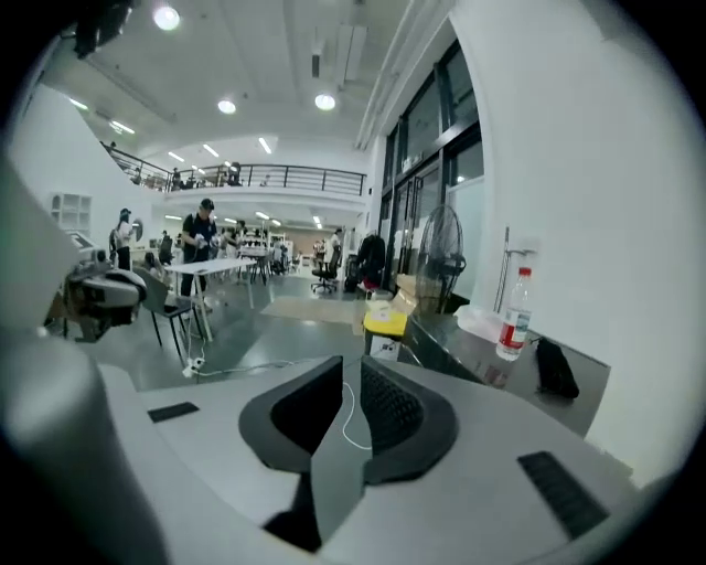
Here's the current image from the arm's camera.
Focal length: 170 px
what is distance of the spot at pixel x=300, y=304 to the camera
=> 297.9 centimeters
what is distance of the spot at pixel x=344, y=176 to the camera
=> 488.0 centimeters
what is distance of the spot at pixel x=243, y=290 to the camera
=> 319.8 centimeters
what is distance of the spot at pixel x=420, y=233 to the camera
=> 241.7 centimeters
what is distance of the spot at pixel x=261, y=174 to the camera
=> 464.8 centimeters
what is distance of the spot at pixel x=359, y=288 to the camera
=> 425.3 centimeters
